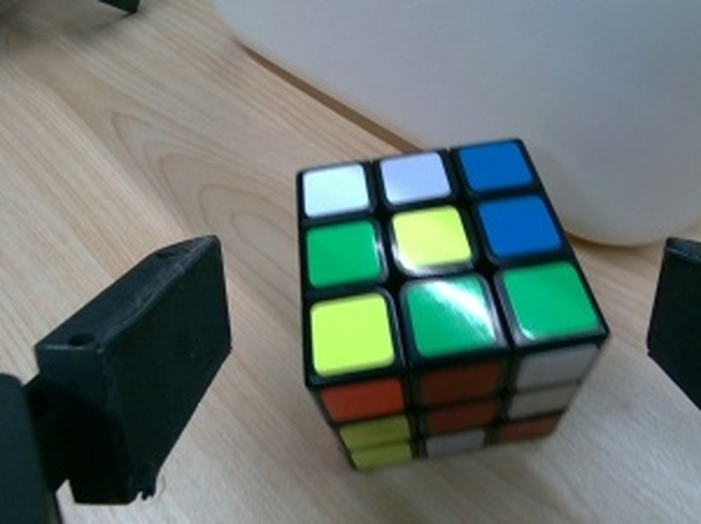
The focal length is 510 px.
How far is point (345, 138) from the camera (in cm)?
21.5
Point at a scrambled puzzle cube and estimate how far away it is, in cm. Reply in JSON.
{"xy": [455, 327], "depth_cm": 9.4}
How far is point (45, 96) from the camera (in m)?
0.249
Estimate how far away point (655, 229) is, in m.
0.152
